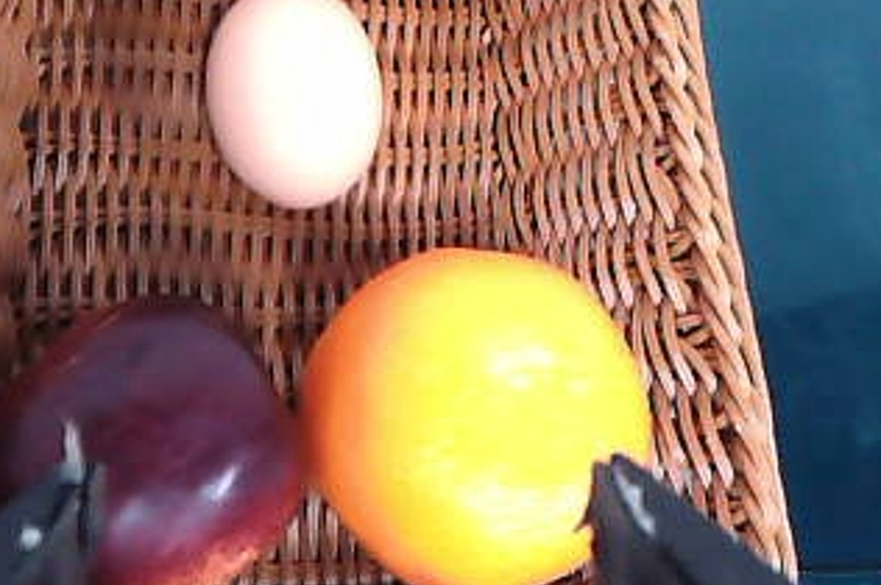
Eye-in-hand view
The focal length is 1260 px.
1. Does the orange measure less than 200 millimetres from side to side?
Yep.
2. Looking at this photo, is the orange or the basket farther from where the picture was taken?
basket
